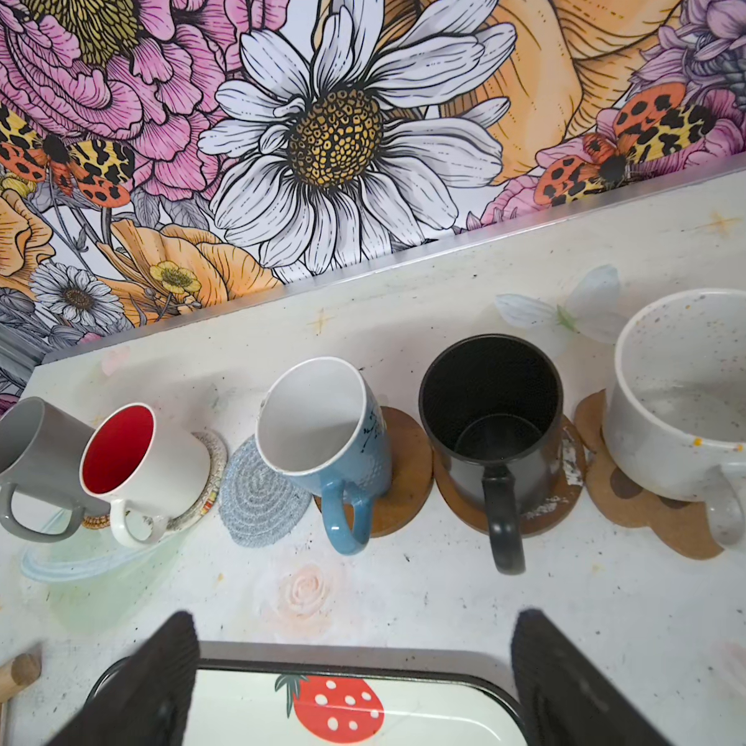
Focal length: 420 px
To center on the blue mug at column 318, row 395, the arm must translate left.
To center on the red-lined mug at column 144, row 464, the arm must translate left.
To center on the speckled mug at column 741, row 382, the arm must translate right.
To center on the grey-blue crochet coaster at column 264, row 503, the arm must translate left.
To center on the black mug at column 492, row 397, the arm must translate right.
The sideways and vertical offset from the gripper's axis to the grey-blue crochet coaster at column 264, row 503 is 8 centimeters left and 17 centimeters down.
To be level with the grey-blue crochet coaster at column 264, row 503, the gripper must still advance 24 centimeters.
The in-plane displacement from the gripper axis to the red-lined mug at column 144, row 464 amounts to 17 centimeters left and 12 centimeters down.
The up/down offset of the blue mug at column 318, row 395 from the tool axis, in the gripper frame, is 5 centimeters down.
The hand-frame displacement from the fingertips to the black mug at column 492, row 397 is 11 centimeters right, 5 centimeters down and 21 centimeters forward.
